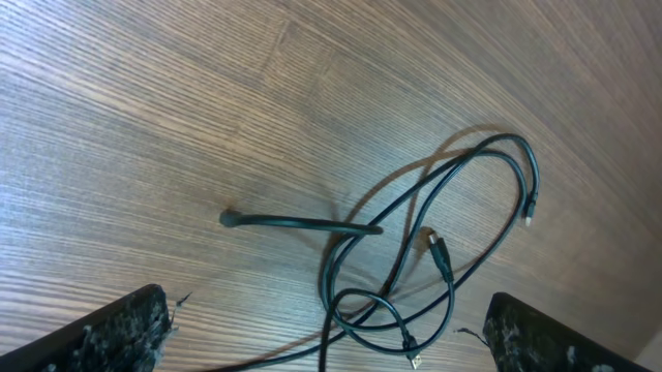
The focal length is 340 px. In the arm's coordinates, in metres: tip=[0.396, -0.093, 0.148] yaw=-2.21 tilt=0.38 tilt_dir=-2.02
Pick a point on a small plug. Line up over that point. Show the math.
Small plug: at (410, 344)
Going straight down, the gripper lands at: (245, 153)
Gap right in the image ≈ 0.158 m
Gap up in the image ≈ -0.234 m
Image right, in the arm's axes = (cos(yaw), sin(yaw)) = (cos(-2.21), sin(-2.21)) = (-0.597, -0.803)
Image up, in the arm's axes = (-sin(yaw), cos(yaw)) = (0.803, -0.597)
Move = gap right × image right + gap up × image up = 0.158 × (-0.597, -0.803) + (-0.234) × (0.803, -0.597) = (-0.282, 0.013) m
Goal = tip + move = (0.396, -0.093) + (-0.282, 0.013) = (0.114, -0.080) m
Length of the move = √((-0.282)² + 0.013²) = 0.282 m
Lined up before the move (within 0.02 m)? 0.282 ≥ 0.02, so no
